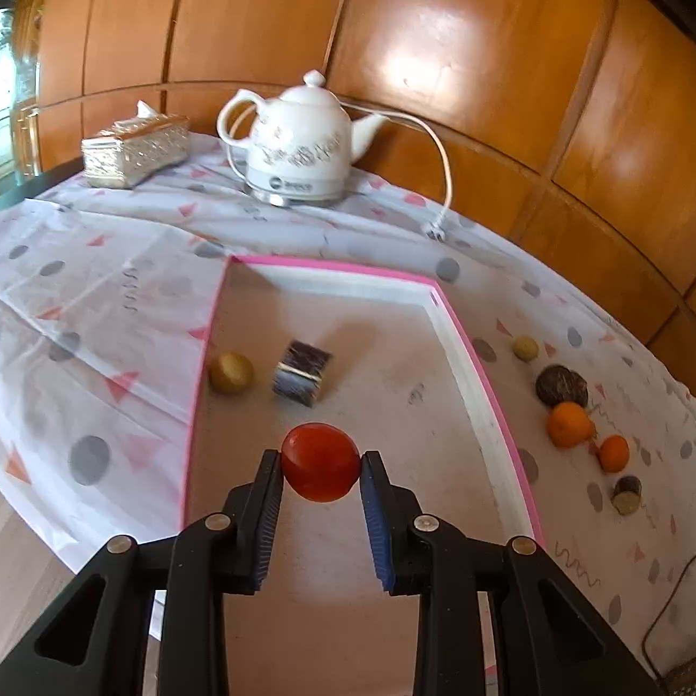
> Which fits the blank to make this false, farther from or closer to: 'the red tomato located at 320,462 is ___ the camera than the small yellow fruit located at 526,349'?
A. farther from
B. closer to
A. farther from
> A box must be placed so both the red tomato located at 320,462 and the small yellow fruit located at 526,349 are to its right in the image. Which one should it sit just beside, the small yellow fruit located at 526,349 or the red tomato located at 320,462?
A. the red tomato
B. the small yellow fruit
A. the red tomato
> If something is placed just right of the small yellow fruit located at 526,349 in the picture, is it on the side of the small yellow fruit located at 526,349 that faces the white kettle?
A. yes
B. no
B. no
> A scanner reads this picture one horizontal line at a time, beginning with the bottom line. Which of the pale yellowish round fruit located at 231,370 or the white kettle does it reach first?
A. the pale yellowish round fruit
B. the white kettle
A. the pale yellowish round fruit
